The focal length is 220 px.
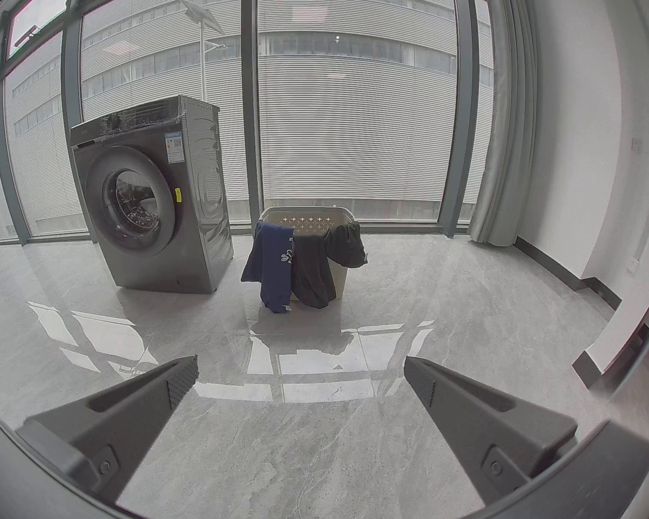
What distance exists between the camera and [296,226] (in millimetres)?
1042

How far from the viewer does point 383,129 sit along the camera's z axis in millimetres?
1391

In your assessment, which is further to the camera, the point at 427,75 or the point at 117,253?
the point at 427,75

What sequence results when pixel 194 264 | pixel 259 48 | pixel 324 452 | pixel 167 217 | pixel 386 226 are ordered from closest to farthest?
pixel 324 452 → pixel 167 217 → pixel 194 264 → pixel 259 48 → pixel 386 226

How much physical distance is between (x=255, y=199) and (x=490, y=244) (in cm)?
184.4

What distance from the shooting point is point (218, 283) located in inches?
39.52

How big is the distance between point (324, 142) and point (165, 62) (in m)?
1.235

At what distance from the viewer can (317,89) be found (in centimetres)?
120.7

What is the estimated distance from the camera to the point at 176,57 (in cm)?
90.8

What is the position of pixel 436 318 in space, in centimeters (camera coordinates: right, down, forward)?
(48.2, 25.3, 91.2)

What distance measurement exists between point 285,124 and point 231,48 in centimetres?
62.2

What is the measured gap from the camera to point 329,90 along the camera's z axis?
3.996 ft

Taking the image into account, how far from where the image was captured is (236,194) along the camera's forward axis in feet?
4.784

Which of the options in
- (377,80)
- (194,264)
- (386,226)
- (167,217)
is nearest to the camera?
(167,217)

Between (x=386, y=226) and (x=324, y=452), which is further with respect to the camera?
(x=386, y=226)

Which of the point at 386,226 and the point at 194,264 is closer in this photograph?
the point at 194,264

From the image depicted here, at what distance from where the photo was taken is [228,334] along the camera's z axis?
0.769 meters

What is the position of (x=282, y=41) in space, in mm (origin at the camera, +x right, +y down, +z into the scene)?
(-222, -1362, 1009)

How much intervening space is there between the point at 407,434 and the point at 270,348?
508 mm

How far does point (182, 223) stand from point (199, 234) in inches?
3.31

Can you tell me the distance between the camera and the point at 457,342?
79.4cm

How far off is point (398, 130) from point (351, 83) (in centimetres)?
45.3

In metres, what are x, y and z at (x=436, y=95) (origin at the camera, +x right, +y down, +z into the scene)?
(0.843, -1.150, 1.294)
